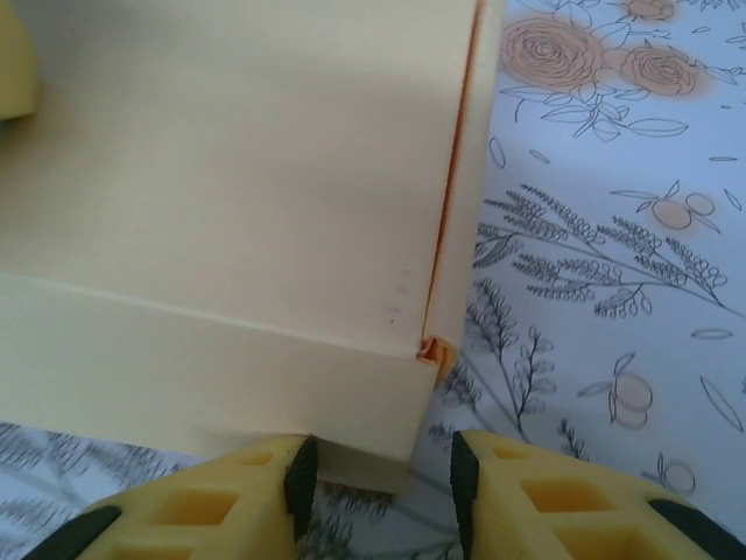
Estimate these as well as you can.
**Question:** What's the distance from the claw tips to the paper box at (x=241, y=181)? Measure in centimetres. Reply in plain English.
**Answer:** Measured from the fingertips, the paper box is 6.0 cm away.

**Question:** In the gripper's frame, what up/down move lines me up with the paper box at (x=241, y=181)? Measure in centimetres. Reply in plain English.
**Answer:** The up/down offset of the paper box at (x=241, y=181) from the tool axis, in the end effector's frame, is 5.3 cm up.

